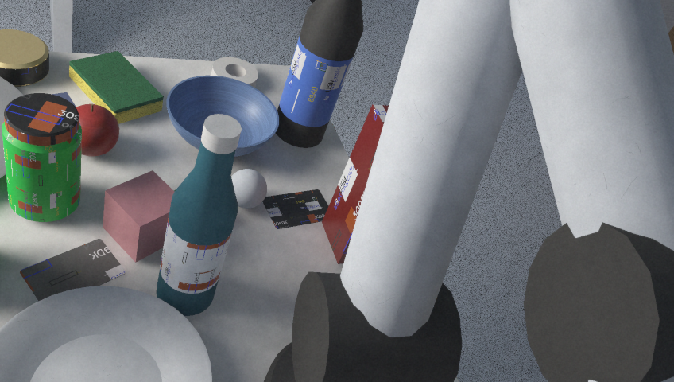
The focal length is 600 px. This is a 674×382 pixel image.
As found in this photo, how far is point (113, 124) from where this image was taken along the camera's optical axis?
711 mm

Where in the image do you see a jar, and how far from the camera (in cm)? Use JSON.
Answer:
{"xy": [42, 156], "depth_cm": 57.4}

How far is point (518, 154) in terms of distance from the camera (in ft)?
8.490

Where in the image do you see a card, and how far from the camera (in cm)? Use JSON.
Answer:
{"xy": [73, 270], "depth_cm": 61.4}

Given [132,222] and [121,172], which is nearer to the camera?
[132,222]

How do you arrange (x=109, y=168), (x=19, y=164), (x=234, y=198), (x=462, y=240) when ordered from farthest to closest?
1. (x=462, y=240)
2. (x=109, y=168)
3. (x=19, y=164)
4. (x=234, y=198)

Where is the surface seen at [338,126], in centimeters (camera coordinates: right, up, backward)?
(0.5, 25.2, -233.8)

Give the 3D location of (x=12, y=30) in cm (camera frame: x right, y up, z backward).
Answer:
(-43.0, 21.2, -79.5)

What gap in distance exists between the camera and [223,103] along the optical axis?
2.794ft

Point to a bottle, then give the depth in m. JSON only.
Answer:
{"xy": [201, 221], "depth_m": 0.522}

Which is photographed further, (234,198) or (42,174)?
(42,174)

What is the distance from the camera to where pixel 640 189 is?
31.0cm

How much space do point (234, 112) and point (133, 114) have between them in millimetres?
138

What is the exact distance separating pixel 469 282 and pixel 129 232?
1502mm

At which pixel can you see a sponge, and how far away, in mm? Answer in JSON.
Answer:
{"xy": [116, 86], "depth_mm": 794}

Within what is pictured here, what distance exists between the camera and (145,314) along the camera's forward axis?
587 millimetres

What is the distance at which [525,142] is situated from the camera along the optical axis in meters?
2.679

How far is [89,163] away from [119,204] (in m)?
0.137

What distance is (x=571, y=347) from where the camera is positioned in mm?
334

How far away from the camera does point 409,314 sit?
0.446 metres

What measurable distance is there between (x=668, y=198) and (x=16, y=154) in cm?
54.7
